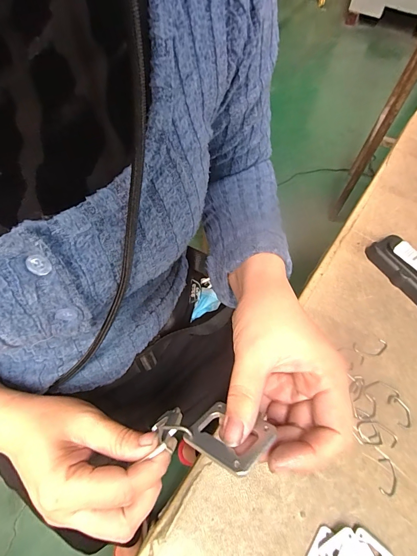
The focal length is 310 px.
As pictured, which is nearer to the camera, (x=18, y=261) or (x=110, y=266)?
(x=18, y=261)

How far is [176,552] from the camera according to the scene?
254mm

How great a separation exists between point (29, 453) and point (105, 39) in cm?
23.6

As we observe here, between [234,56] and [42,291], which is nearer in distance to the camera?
[42,291]

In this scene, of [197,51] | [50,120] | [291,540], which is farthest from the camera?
[291,540]

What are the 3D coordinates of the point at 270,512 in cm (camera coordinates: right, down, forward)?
(5.5, 20.7, 27.1)

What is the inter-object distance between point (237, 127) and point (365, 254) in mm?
271

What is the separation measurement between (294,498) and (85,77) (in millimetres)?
347

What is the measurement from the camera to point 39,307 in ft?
0.521

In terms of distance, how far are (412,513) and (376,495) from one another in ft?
0.104

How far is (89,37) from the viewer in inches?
5.32

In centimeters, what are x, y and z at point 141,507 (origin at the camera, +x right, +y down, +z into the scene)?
(-4.2, 14.3, 19.2)

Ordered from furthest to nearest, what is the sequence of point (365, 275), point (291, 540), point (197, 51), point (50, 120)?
point (365, 275) → point (291, 540) → point (197, 51) → point (50, 120)

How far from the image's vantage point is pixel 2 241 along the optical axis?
5.37 inches

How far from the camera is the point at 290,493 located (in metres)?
0.279

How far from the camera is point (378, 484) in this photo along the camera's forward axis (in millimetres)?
285

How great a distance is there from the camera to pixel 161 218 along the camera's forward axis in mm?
178

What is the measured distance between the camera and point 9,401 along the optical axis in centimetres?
22.0

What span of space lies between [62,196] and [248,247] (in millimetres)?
143

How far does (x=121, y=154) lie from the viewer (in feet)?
0.528

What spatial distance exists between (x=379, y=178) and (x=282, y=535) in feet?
1.601

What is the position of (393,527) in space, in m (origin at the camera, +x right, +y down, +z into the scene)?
(0.162, 0.218, 0.270)

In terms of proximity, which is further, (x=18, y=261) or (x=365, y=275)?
(x=365, y=275)
